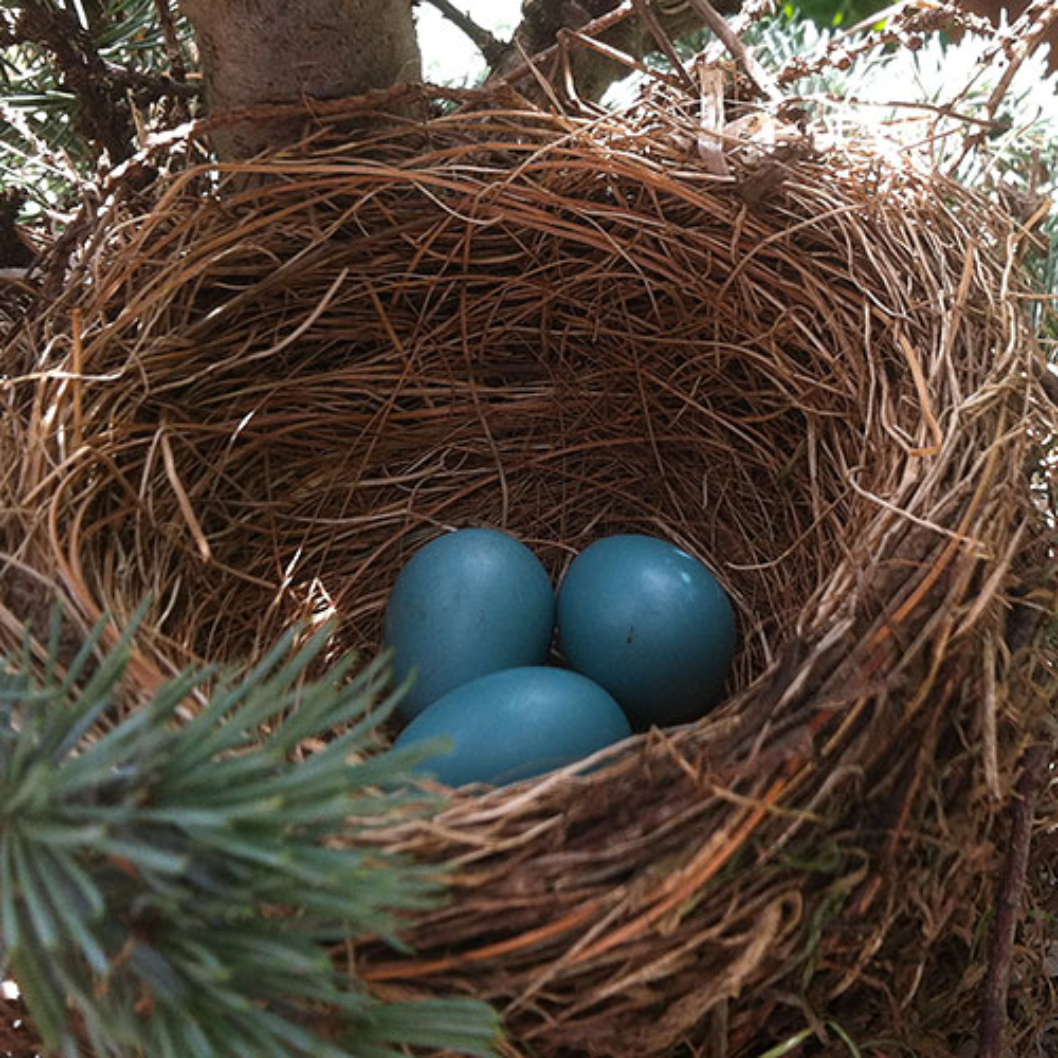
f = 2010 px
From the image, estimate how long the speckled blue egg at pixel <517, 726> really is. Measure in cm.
2.7cm

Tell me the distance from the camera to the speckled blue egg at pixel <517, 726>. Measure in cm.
23.5cm

